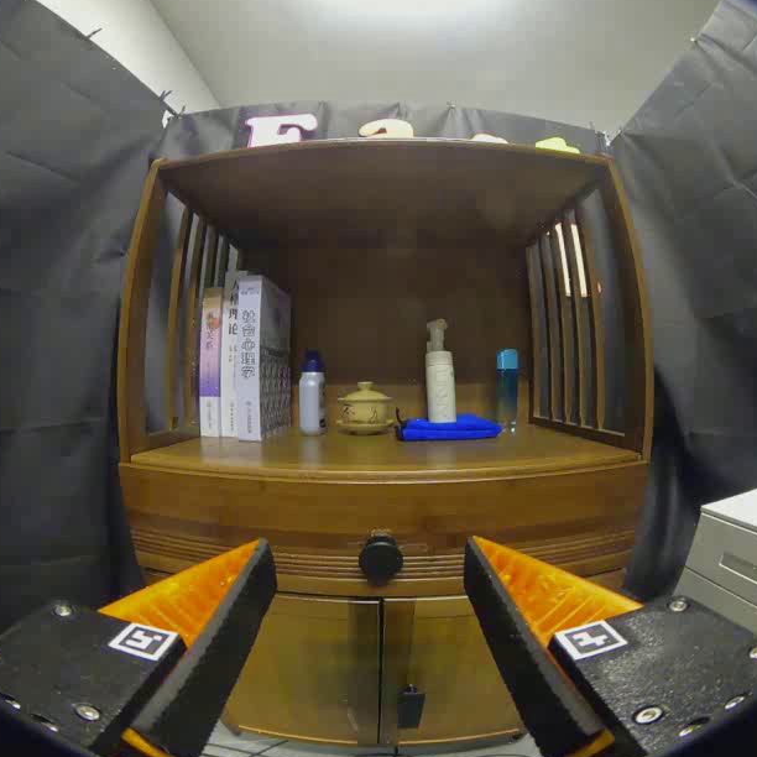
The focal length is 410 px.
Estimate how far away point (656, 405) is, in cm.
99.8
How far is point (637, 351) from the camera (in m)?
0.346
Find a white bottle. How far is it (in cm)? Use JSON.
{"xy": [437, 359], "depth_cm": 62.0}
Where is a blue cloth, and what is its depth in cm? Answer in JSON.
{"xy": [470, 427], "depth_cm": 52.9}
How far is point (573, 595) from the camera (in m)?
0.087
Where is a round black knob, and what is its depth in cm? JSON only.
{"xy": [382, 553], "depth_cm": 29.7}
